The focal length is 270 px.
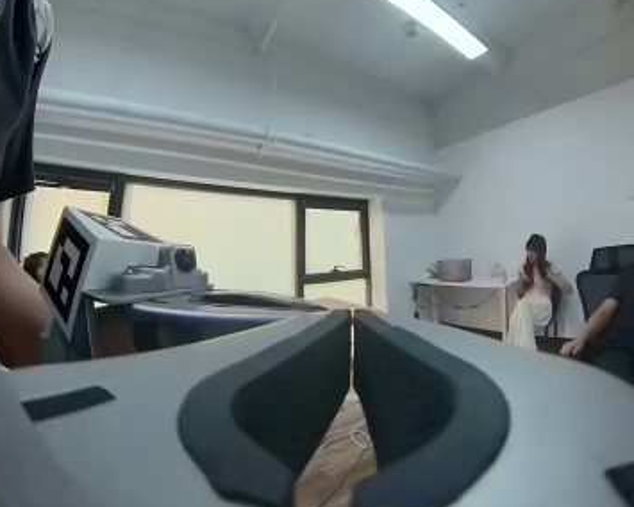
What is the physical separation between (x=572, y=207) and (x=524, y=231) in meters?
0.580

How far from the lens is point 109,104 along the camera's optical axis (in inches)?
52.47

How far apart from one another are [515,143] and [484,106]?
686 millimetres

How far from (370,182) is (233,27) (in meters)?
2.213

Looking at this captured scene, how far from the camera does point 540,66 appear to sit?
190.8 centimetres

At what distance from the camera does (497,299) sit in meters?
2.577

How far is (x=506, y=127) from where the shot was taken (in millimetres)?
2448

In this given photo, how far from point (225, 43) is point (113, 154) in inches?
56.58

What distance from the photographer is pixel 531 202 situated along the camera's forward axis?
233.6 cm

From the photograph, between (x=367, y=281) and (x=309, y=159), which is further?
(x=367, y=281)

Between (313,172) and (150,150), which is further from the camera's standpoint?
(313,172)

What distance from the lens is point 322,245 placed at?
3.068 metres

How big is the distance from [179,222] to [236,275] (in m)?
0.733

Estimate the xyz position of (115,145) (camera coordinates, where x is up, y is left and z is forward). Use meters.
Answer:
(0.740, 1.609, 1.764)

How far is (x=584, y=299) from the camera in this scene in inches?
47.59

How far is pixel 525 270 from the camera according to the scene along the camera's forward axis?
2.202 metres

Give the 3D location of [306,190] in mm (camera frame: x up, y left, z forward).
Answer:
(618, 113, 2616)

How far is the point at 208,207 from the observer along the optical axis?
2488mm

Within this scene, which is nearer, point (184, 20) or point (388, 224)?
point (184, 20)

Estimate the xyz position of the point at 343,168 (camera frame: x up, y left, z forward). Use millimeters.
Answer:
(847, -263, 2603)

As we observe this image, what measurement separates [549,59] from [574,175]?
1.398 m
